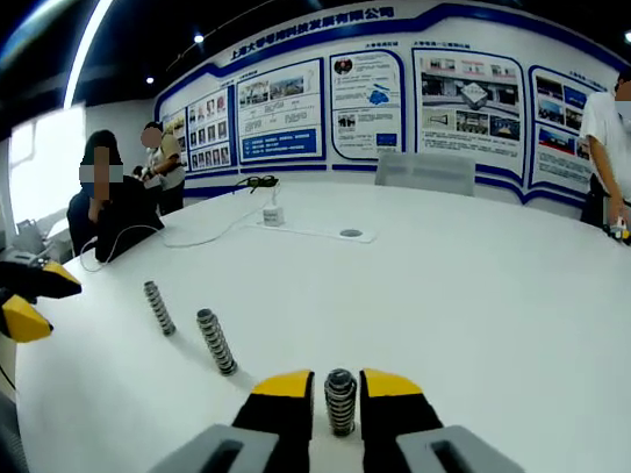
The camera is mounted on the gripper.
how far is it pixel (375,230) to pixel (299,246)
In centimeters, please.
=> 15.4cm
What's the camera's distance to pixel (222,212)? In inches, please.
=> 26.9in
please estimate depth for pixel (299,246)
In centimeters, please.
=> 40.0cm
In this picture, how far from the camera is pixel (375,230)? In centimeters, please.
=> 45.4cm
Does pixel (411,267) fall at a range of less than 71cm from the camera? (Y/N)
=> Y
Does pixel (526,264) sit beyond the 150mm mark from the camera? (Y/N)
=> Y
